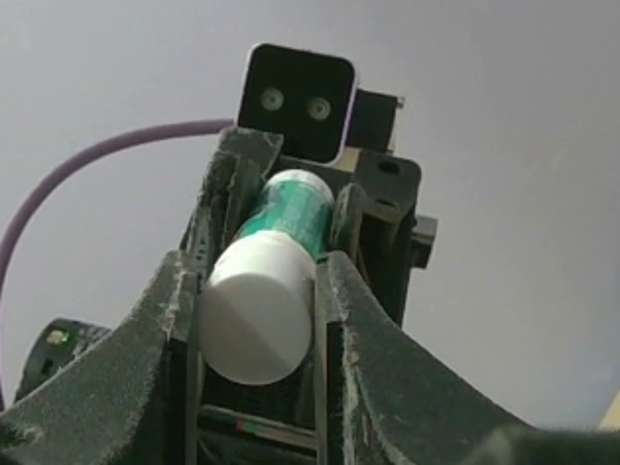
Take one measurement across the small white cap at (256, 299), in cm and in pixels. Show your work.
Actual size: about 2.5 cm
Endpoints: (251, 385), (260, 234)
Size in the image = sqrt((260 - 251)^2 + (385 - 234)^2) = 151 px
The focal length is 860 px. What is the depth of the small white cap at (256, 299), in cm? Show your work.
Depth = focal length * actual size / size in the image = 860 * 2.5 / 151 = 14.2 cm
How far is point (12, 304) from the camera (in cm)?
73.3
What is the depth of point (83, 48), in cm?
71.0
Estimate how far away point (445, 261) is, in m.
0.718
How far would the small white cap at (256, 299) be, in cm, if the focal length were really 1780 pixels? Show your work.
Depth = focal length * actual size / size in the image = 1780 * 2.5 / 151 = 29.5 cm
